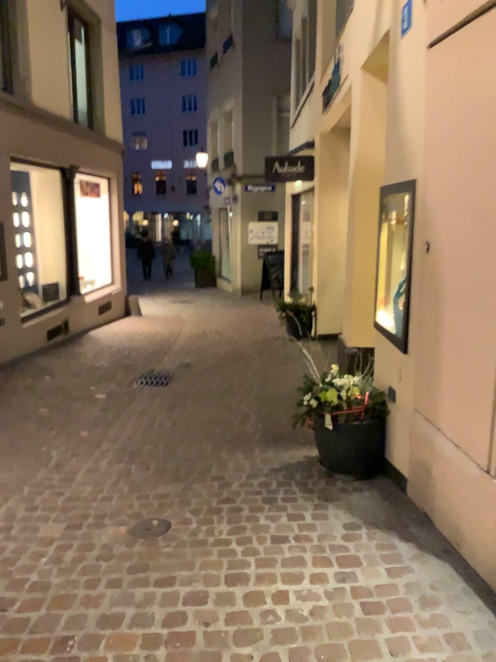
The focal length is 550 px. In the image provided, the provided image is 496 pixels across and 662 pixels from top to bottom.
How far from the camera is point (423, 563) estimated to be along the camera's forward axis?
2.29 m

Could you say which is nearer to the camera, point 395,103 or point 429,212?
point 429,212

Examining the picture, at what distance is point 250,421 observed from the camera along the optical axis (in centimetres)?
441

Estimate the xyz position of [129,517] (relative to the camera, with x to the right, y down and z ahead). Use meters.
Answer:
(-0.60, 0.99, 2.83)

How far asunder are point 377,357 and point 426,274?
1020 millimetres

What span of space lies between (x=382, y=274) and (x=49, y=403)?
10.2ft

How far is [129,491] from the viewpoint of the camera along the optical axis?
10.3ft

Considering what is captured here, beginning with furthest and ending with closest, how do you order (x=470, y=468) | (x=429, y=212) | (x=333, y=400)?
(x=333, y=400)
(x=429, y=212)
(x=470, y=468)

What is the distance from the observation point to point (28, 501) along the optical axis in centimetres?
302

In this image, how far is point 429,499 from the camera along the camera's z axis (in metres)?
2.67

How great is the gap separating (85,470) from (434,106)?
2.80 meters

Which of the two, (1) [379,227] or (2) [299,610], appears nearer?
(2) [299,610]

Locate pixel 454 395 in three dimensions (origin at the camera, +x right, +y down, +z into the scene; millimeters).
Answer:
(892, 309, 2379)

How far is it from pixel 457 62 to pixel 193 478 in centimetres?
253

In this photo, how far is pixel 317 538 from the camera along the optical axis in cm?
256

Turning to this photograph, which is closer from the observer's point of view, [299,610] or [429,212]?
[299,610]

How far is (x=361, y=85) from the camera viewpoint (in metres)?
3.51

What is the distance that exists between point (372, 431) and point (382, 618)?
135 centimetres

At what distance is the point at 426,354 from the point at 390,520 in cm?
83

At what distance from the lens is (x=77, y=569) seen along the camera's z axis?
2375 millimetres

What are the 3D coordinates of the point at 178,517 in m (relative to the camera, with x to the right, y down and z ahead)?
(-0.35, 0.98, 2.81)

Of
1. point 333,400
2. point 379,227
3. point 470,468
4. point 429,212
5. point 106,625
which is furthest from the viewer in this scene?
point 379,227

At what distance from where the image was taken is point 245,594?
2.15 m
